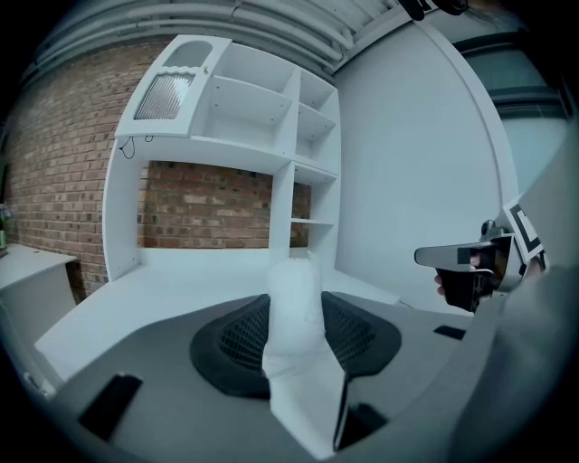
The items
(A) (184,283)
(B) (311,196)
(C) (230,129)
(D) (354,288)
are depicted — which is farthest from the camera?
(B) (311,196)

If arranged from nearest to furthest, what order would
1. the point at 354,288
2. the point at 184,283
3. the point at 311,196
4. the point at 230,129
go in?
the point at 184,283, the point at 354,288, the point at 230,129, the point at 311,196

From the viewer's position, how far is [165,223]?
54.2 centimetres

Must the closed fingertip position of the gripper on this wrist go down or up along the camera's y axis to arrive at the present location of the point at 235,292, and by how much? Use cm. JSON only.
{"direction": "down", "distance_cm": 14.7}

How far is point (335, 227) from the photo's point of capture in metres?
0.678

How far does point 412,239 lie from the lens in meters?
0.591

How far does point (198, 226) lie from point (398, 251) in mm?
1103

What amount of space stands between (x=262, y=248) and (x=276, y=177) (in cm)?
41.5

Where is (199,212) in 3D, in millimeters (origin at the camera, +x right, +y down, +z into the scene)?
(-469, -90, 624)

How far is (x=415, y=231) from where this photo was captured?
57.8 centimetres

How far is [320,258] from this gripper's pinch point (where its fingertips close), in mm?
673

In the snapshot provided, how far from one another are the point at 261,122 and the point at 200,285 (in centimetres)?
85.6

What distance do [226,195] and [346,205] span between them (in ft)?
2.761

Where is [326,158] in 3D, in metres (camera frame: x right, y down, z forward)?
(0.205, -0.416, 0.723)

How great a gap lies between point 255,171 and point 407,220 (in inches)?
34.36

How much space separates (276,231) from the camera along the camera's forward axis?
638 mm

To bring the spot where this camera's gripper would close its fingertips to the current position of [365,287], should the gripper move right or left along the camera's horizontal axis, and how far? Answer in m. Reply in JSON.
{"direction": "right", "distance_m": 0.298}

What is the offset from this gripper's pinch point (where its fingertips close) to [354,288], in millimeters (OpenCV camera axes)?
(241, 174, 375)

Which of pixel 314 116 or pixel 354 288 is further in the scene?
pixel 314 116

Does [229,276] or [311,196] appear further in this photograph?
[311,196]

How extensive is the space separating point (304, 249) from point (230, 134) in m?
0.783

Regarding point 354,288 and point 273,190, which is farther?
point 273,190

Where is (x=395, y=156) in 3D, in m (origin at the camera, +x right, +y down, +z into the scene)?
(0.638, -0.448, 0.650)

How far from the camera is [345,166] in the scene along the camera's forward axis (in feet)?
3.318

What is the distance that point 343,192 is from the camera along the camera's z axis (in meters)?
1.037

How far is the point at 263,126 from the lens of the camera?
26.04 inches

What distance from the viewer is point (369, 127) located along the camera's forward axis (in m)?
0.775
